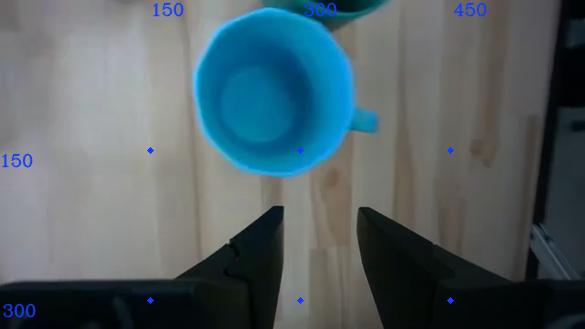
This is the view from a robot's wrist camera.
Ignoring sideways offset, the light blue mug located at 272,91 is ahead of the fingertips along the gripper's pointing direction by fifteen centimetres.
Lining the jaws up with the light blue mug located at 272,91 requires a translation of three centimetres to the left and three centimetres up.
